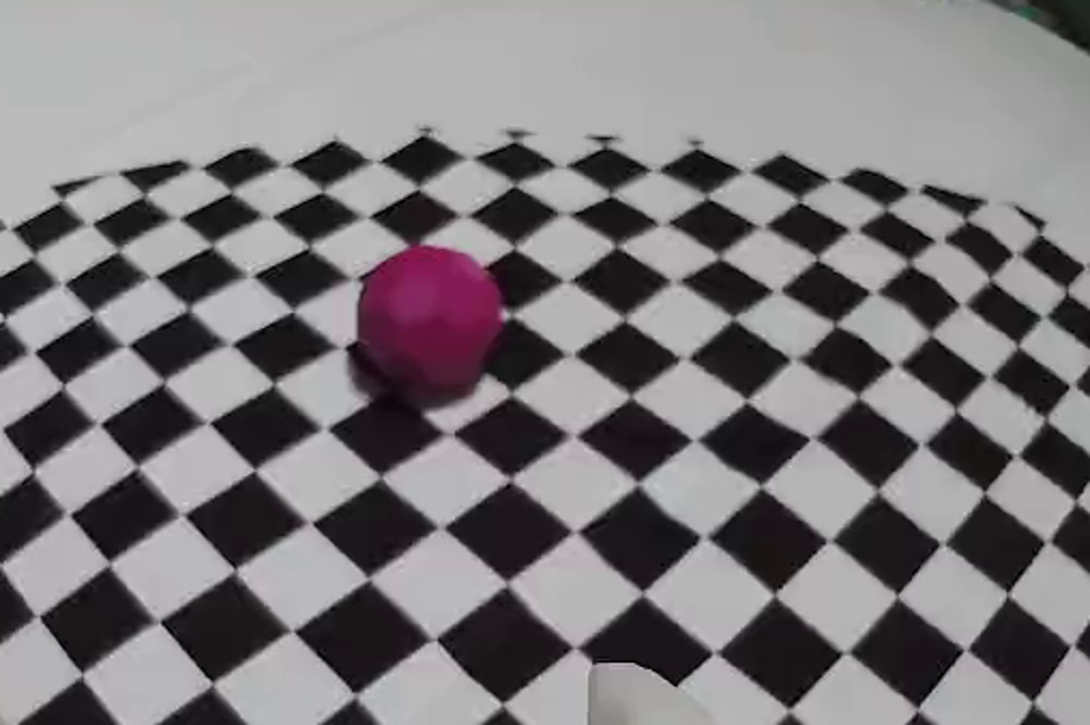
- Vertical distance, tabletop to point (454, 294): 2.8 cm.
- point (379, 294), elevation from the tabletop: 2.6 cm.
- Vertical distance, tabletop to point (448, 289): 2.9 cm.
